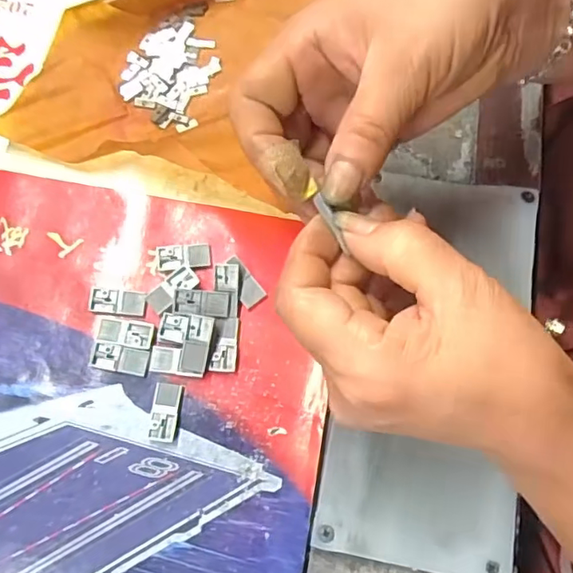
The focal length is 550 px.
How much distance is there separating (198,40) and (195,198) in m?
0.102

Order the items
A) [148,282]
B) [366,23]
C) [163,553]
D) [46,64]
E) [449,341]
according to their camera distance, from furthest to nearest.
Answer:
[46,64], [148,282], [163,553], [366,23], [449,341]

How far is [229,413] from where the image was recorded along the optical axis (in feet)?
0.909

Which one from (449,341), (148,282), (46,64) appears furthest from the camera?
(46,64)

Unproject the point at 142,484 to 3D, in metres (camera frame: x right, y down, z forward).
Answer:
(-0.070, 0.097, 0.268)

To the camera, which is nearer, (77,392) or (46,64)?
(77,392)

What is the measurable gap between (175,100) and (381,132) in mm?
162

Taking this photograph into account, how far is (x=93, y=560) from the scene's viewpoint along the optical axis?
0.259 meters

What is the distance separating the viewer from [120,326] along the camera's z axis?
28.4 cm

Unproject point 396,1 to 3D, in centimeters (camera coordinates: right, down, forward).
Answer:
(4.1, -10.7, 20.7)

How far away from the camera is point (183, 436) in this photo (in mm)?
274

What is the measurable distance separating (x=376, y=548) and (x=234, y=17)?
12.10 inches

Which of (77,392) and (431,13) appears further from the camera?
(77,392)

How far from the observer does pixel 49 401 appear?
27.7cm

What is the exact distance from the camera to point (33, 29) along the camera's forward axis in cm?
33.2

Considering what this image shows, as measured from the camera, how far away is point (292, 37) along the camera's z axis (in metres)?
0.213

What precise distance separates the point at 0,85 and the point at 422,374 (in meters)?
0.295

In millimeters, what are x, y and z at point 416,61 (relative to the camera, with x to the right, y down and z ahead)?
(46, -81, 197)

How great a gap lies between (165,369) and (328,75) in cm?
16.0

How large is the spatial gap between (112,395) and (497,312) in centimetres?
19.0

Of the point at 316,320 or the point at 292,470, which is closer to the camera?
the point at 316,320

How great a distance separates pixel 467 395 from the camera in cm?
17.7

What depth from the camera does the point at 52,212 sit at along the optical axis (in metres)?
0.303
